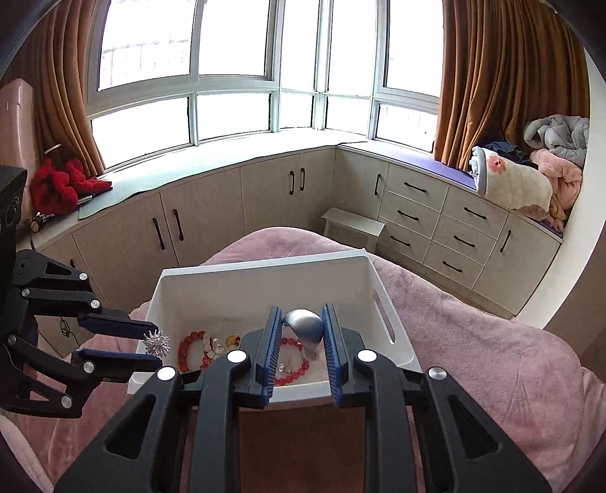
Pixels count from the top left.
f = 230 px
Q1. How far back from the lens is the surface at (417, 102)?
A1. 130.9 cm

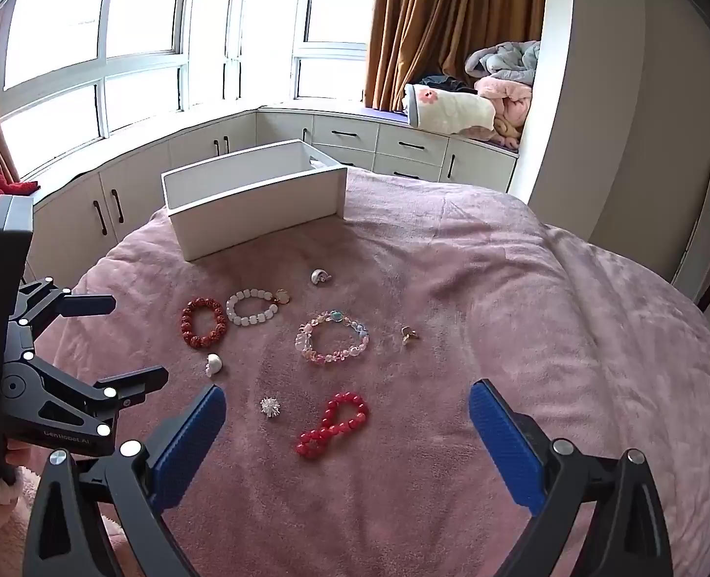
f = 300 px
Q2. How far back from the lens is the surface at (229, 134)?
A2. 129.4 cm

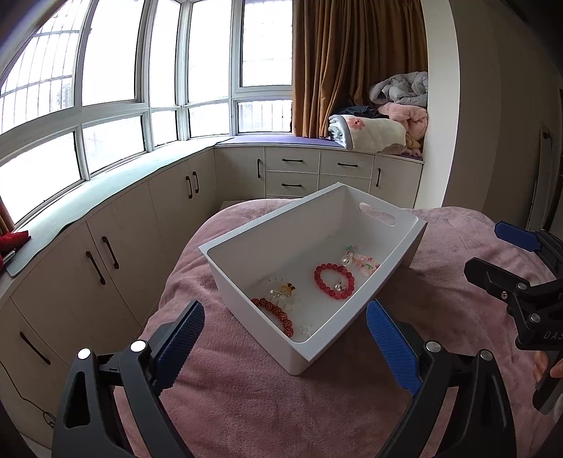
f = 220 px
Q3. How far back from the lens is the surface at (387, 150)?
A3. 119.2 cm

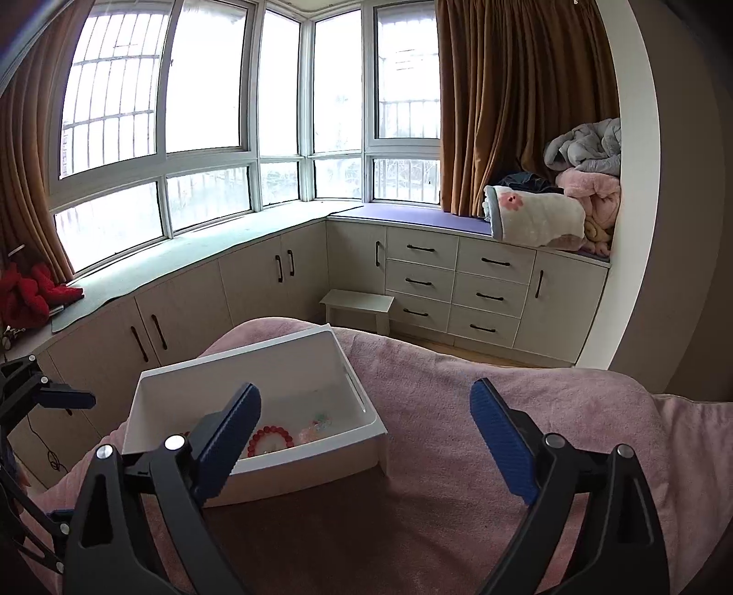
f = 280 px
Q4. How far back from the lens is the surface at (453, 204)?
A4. 155.2 cm

